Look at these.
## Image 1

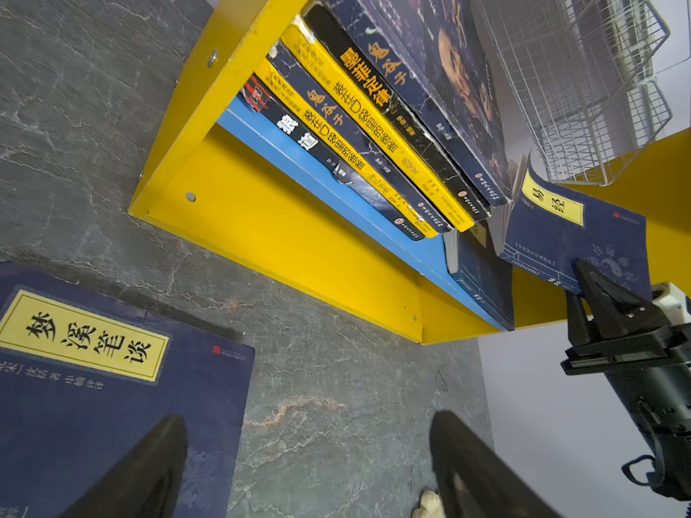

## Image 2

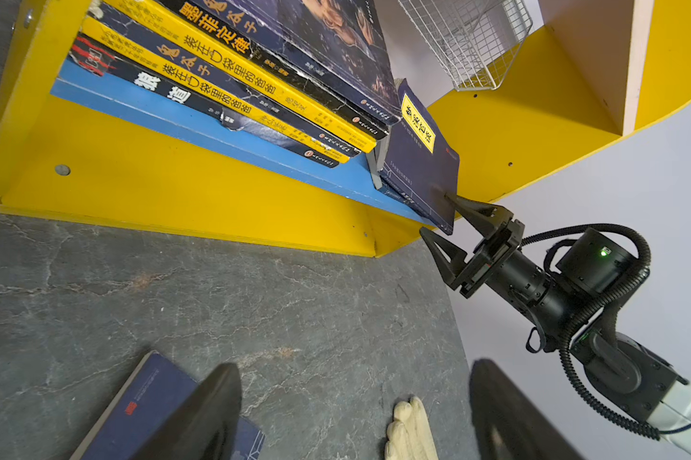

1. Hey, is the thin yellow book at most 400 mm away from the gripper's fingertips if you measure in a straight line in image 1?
Yes
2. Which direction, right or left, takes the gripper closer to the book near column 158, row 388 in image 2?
left
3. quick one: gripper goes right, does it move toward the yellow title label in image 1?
No
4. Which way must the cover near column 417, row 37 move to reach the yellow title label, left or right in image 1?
left
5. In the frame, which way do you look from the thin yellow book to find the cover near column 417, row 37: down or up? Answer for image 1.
up
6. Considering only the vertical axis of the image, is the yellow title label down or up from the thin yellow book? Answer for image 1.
down
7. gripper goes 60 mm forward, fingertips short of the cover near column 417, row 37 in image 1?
Yes
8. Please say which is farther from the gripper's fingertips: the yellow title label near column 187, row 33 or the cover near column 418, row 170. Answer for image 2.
cover
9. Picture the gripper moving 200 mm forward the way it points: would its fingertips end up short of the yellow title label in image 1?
No
